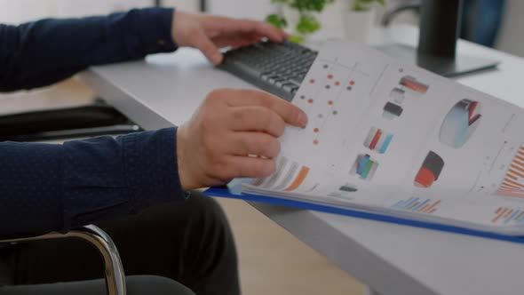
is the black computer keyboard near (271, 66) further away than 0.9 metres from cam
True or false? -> true
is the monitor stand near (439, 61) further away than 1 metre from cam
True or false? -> true
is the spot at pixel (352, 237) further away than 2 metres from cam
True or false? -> false
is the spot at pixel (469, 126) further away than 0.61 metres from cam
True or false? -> true
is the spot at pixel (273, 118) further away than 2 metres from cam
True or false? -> false
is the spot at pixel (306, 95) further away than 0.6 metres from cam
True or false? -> true
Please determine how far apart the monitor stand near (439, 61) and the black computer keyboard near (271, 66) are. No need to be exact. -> Roughly 0.3 metres in a straight line.
